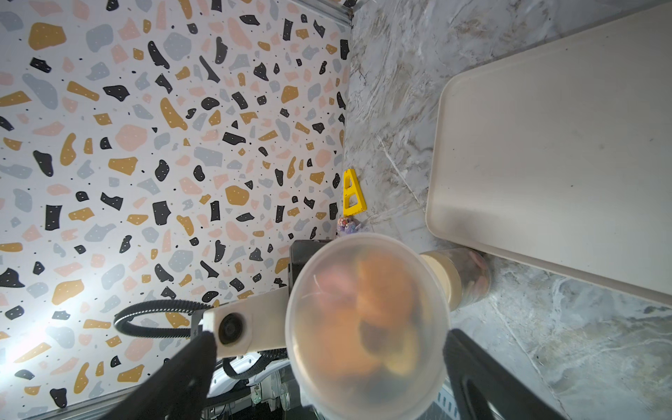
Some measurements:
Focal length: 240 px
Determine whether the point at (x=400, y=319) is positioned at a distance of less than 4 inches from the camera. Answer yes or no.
No.
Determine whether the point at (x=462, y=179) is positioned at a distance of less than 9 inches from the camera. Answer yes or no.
No.
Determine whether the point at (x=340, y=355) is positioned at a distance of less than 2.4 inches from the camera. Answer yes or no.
No.
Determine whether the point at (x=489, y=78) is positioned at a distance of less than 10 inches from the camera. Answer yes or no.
No.
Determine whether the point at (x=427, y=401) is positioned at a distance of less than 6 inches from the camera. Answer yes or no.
Yes.
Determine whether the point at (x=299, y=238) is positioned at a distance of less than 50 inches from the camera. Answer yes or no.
Yes.
